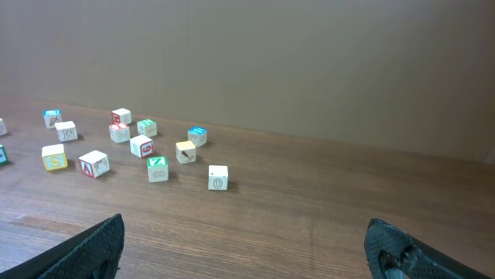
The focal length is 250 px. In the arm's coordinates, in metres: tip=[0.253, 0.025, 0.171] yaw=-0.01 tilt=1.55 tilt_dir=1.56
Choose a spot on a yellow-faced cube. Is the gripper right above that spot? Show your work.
Yellow-faced cube: at (52, 151)
Where the gripper would land: below the picture
Error right in the picture: about -0.304 m
Error up in the picture: about 0.284 m
Picture right, in the arm's axes = (cos(yaw), sin(yaw)) = (cos(-0.01), sin(-0.01)) = (1.000, -0.010)
Picture up, in the arm's axes = (-sin(yaw), cos(yaw)) = (0.010, 1.000)
Move = error right * picture right + error up * picture up = -0.304 * (1.000, -0.010) + 0.284 * (0.010, 1.000) = (-0.301, 0.287) m
New position = tip + move = (0.253, 0.025) + (-0.301, 0.287) = (-0.048, 0.312) m
Distance to move = sqrt((-0.301)^2 + 0.287^2) = 0.416 m
Lined up (within 0.02 m)? 0.416 >= 0.02, so no
